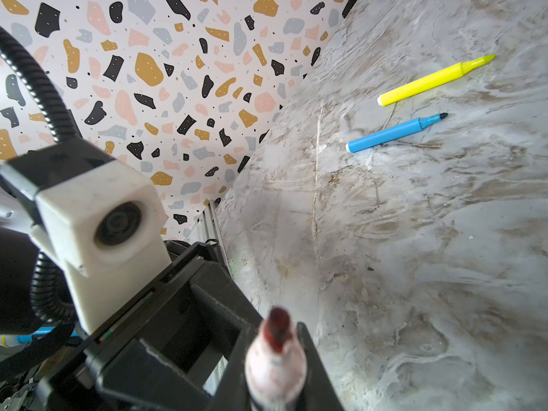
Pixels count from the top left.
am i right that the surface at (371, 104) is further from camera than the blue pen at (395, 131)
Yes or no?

yes

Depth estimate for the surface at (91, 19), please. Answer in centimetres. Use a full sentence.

Seen from the camera, the surface at (91, 19) lies at a depth of 48.2 cm.

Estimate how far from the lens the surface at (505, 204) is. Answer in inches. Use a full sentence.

The surface at (505, 204) appears at a camera distance of 7.3 in.

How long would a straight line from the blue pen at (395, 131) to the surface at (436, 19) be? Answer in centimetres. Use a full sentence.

Measured point to point, the blue pen at (395, 131) and the surface at (436, 19) are 19.8 cm apart.

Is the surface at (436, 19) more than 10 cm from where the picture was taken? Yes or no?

yes

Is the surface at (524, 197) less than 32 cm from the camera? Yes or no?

yes

